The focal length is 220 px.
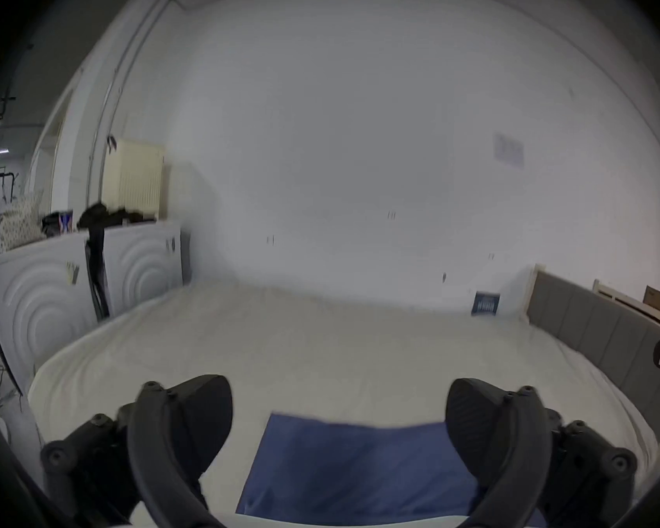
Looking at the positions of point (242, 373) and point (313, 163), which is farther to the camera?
point (313, 163)

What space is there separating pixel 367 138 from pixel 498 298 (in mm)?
1188

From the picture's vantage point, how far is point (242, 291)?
3.537 feet

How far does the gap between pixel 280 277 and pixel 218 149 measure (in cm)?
91.2

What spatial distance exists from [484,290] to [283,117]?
152.9 cm

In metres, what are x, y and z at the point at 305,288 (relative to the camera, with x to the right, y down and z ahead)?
(-0.136, 0.135, 1.248)

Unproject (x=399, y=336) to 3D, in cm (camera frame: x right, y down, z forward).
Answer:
(26.1, 27.6, 78.4)

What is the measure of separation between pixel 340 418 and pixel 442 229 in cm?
101.7

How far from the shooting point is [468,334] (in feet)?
2.652

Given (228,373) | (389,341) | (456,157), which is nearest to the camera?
(228,373)

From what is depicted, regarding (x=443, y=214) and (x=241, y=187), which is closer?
(x=443, y=214)

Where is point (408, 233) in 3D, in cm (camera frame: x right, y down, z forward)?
(40.7, -16.0, 110.2)

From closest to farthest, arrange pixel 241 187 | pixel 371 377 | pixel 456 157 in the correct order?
1. pixel 371 377
2. pixel 456 157
3. pixel 241 187

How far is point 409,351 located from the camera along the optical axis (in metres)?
0.686

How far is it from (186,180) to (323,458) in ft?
5.436

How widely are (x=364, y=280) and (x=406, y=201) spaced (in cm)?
47.7

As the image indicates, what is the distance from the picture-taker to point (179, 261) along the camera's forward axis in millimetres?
1209

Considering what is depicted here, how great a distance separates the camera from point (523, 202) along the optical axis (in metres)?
0.938

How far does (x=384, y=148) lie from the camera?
1.040 m

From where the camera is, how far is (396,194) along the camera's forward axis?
1.076 meters

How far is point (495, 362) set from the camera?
0.585 meters

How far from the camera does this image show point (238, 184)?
47.67 inches

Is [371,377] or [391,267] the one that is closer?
[371,377]
